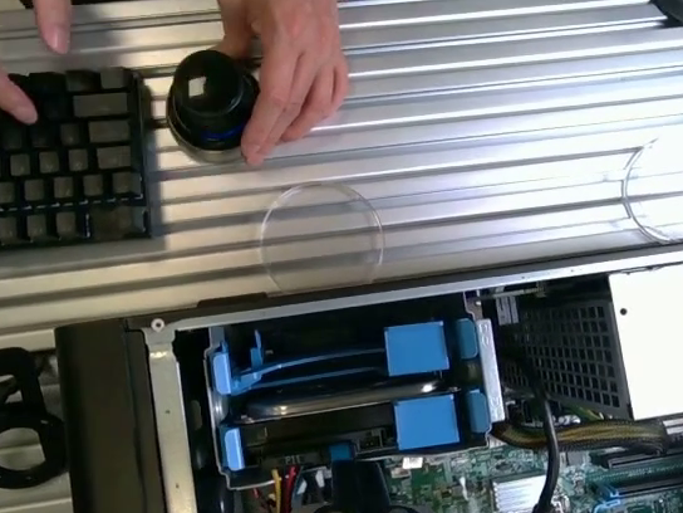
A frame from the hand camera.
If this image were projected onto a thin screen and watched from behind the screen, would the carrier near <427, 426> appear to the right or left of the disk near <322, 409>?
[a] left
[b] right
Answer: [a] left
Which of the disk near <322, 409> or the carrier near <427, 426> would come nearer the other if slid rightward in the camera's view?
[a] the disk
[b] the carrier
Answer: [a] the disk
If the photo were rotated a quarter turn counterclockwise, would the black keyboard near <33, 148> end up nearer the bottom or top?
[a] top
[b] bottom
Answer: [b] bottom
Zoomed in at the top of this image and scrolling down, which of the round black knob near <212, 104> or the disk near <322, 409> comes into view first?
[a] the round black knob
[b] the disk
Answer: [a] the round black knob
Is it true that the part of the black keyboard near <33, 148> is anywhere but the left half of the image?
[a] yes
[b] no
Answer: [b] no
